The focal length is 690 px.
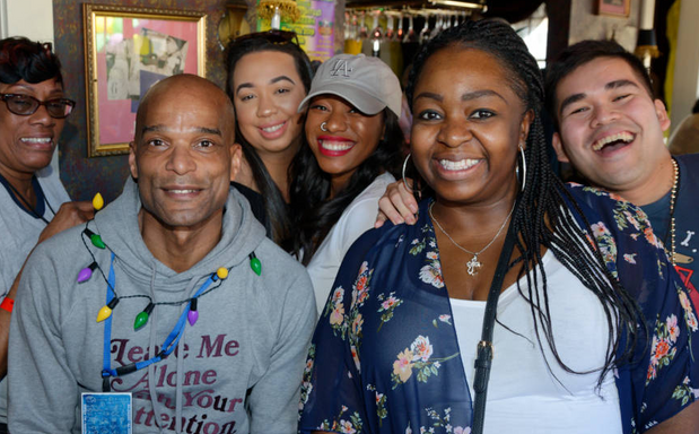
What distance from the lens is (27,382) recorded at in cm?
166

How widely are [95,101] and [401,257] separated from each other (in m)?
2.49

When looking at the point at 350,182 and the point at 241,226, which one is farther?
the point at 350,182

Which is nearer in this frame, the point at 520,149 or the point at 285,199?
the point at 520,149

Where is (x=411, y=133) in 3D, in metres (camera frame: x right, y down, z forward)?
(0.14, -0.19, 1.58)

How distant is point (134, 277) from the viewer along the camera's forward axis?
1.68 meters

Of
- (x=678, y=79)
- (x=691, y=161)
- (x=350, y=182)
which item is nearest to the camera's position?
(x=691, y=161)

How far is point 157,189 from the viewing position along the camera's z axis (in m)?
1.64

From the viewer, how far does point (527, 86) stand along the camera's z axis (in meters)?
1.59

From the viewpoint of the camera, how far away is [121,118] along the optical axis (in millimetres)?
3665

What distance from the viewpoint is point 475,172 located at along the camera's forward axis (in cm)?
151

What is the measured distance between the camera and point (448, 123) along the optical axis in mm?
1512

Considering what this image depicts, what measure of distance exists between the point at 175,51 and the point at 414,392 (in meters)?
2.94

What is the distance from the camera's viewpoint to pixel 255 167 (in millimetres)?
2610

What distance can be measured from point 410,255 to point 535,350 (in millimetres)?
356

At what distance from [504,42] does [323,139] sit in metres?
0.93

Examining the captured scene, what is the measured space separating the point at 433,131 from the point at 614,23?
6.90m

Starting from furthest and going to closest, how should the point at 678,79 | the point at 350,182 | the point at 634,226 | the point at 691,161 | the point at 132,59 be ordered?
the point at 678,79 → the point at 132,59 → the point at 350,182 → the point at 691,161 → the point at 634,226

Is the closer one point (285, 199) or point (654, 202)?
point (654, 202)

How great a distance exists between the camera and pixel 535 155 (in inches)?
64.0

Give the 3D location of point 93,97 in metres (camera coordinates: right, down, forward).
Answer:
(-1.30, -0.60, 3.51)

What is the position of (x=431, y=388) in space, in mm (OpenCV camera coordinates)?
(174, 361, 1434)

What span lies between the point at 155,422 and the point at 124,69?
2.44 metres
